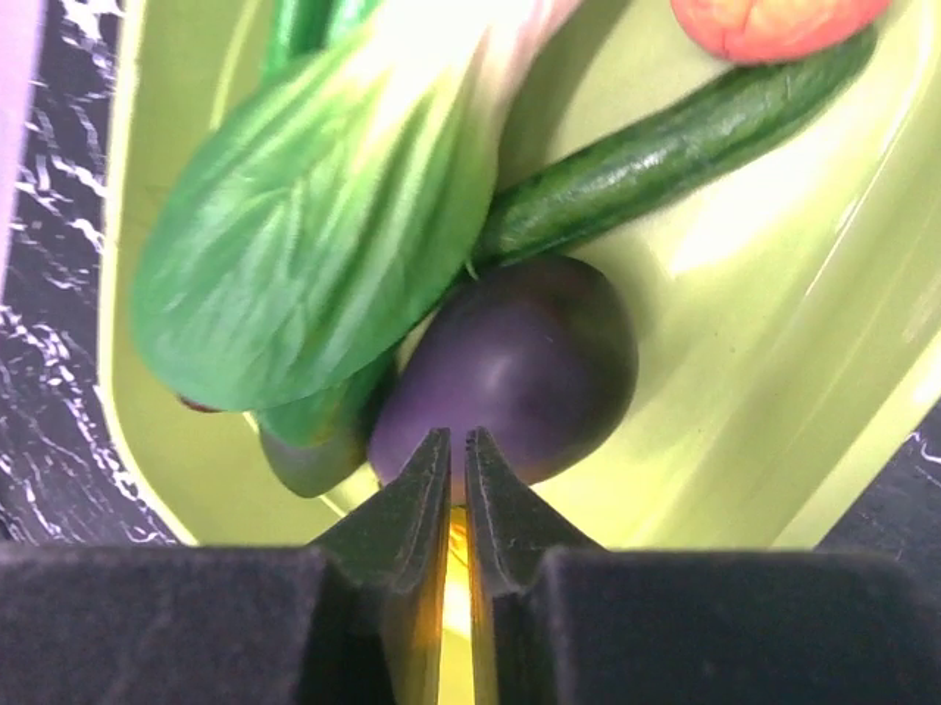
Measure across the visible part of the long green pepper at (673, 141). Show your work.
Physical size ≈ 2.8 cm
Edges: (657, 111), (697, 186)
Apparent size = √((697 - 657)² + (186 - 111)²) = 85 px
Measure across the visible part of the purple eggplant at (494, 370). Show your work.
Physical size ≈ 8.2 cm
Edges: (403, 370), (635, 370)
Apparent size = 635 - 403 = 232 px
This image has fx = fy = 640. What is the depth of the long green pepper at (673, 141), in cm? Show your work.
Distance = focal length · physical size / apparent size = 640 · 2.8 / 85 = 21.1 cm
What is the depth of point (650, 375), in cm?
25.1
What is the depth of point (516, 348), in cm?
20.0
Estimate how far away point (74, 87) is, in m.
0.381
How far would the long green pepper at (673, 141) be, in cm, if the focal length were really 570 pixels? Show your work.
Distance = focal length · physical size / apparent size = 570 · 2.8 / 85 = 18.8 cm
